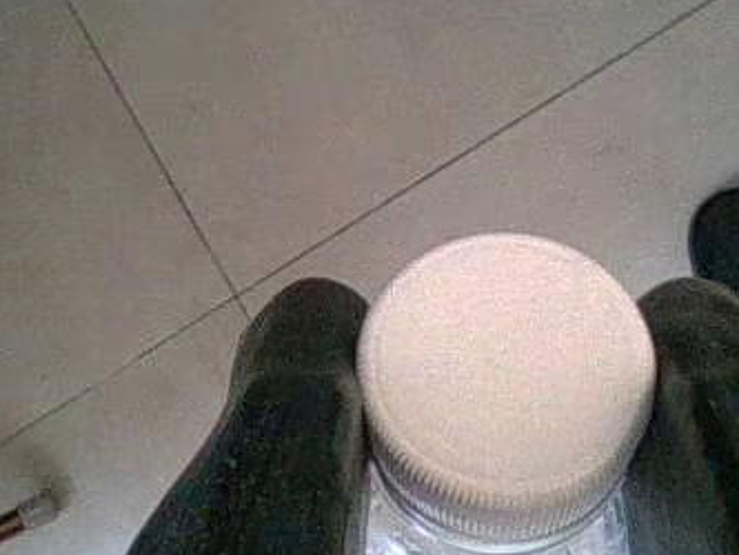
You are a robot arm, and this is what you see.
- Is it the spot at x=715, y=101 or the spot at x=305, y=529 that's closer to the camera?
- The spot at x=305, y=529 is the nearer one.
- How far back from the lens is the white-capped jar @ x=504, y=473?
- 7.8 cm.
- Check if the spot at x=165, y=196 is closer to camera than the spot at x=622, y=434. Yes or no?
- No
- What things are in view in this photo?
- A clear container with a pale ridged lid, two dark gripper fingers, a tiled floor, and parts of a dark object and a small brownish object at the edges.
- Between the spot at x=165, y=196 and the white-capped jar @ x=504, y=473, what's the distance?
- Somewhere around 68.3 cm.
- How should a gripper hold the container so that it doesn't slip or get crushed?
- Grip it evenly from opposite sides with gentle, steady pressure.
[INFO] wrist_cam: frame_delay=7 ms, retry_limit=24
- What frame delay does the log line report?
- 7 ms
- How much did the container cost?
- I can't tell its price from the photo.
